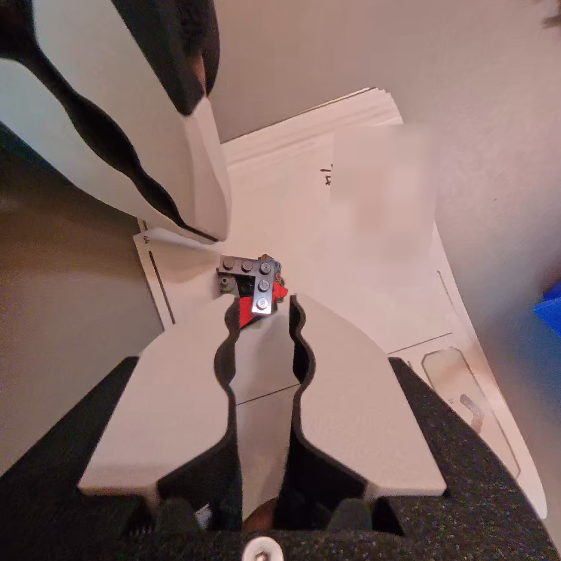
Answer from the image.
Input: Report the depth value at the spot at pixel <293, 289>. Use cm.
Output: 16.2 centimetres
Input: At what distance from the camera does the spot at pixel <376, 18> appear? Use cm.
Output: 18.3 centimetres
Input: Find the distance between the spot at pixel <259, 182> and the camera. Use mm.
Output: 173 millimetres
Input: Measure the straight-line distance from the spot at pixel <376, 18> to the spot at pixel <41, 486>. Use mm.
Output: 222 millimetres
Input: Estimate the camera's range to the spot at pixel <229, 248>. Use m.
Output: 0.168 metres
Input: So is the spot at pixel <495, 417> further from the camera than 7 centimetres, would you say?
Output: Yes
